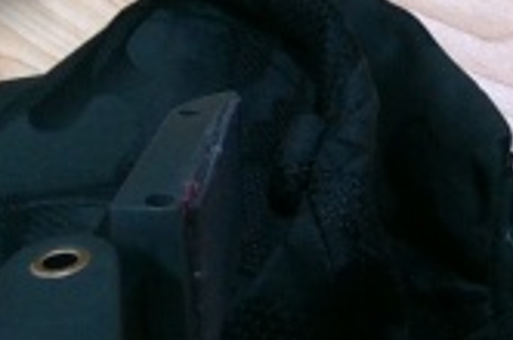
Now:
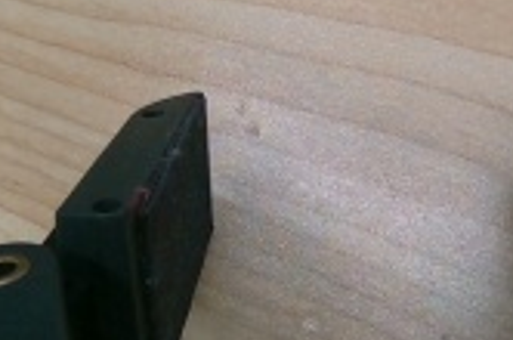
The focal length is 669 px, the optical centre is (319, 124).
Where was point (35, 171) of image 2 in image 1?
out of view
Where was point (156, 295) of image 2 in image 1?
on the gripper
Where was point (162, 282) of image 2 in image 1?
on the gripper
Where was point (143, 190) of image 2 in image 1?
on the gripper
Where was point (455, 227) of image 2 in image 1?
out of view
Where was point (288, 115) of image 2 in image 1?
out of view
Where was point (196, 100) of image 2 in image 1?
on the gripper
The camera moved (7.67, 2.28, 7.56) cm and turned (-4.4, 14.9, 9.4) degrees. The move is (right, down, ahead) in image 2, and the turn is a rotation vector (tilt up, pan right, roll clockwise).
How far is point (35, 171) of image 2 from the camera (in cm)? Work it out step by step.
Same point in image 1: out of view, so can't triangulate
Depth ~ 11.3 cm
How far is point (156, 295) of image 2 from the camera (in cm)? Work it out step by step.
Same point in image 1: it moves with the camera, so can't triangulate
Depth ~ 6.8 cm
